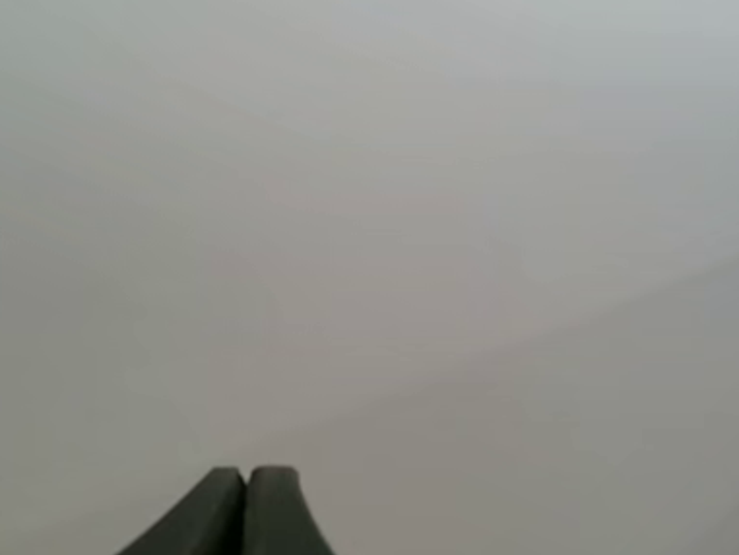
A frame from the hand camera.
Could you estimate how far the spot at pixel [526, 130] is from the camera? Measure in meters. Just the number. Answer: 0.380
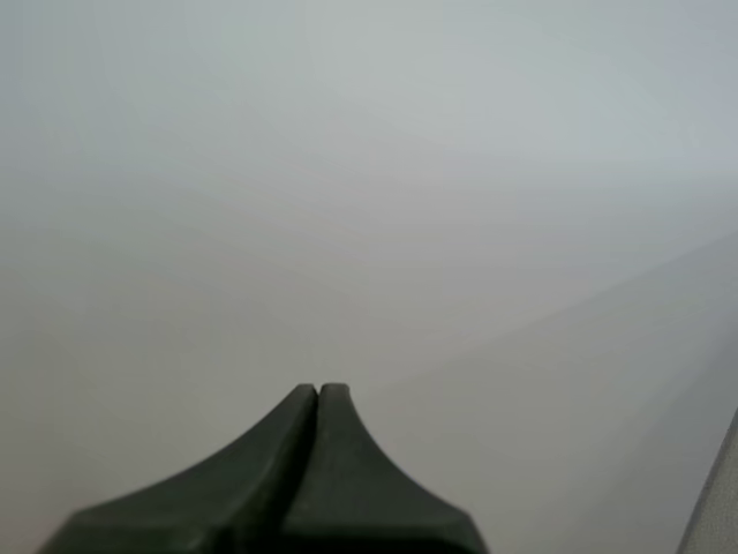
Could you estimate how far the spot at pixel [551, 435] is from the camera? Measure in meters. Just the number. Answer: 0.439
